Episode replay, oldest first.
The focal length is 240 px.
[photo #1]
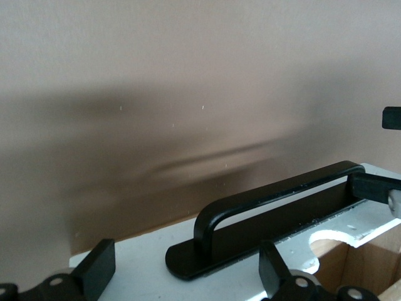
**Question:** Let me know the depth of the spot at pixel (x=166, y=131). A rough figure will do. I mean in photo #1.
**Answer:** 283 mm

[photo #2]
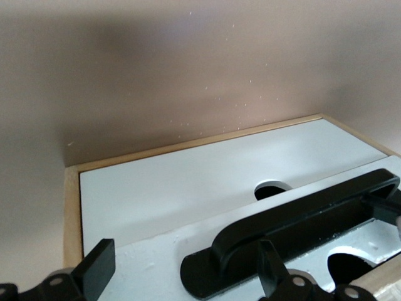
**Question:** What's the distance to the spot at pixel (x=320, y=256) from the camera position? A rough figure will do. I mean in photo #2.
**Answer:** 170 mm

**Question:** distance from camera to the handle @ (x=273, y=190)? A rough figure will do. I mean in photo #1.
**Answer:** 189 mm

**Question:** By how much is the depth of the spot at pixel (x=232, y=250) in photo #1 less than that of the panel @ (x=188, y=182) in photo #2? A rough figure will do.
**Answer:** 78 mm

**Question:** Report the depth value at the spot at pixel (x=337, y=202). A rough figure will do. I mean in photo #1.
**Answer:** 211 mm

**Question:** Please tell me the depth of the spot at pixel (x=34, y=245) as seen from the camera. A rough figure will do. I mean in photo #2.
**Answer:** 276 mm

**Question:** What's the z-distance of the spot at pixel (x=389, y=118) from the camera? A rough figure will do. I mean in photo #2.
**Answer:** 460 mm

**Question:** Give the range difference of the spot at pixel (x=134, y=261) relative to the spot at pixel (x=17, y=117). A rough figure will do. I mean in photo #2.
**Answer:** -38 mm

